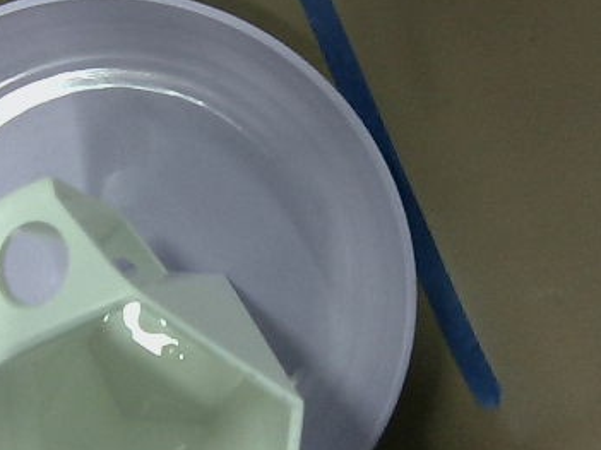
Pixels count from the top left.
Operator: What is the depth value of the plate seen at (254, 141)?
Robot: Depth: 27.0 cm.
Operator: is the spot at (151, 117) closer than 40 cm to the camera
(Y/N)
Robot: Y
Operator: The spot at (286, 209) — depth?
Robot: It's roughly 27.4 cm from the lens.
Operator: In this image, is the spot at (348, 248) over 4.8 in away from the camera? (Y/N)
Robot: Y
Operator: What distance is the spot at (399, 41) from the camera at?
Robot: The spot at (399, 41) sits about 27.3 cm away.
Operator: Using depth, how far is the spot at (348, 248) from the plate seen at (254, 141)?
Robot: Roughly 4.9 cm.
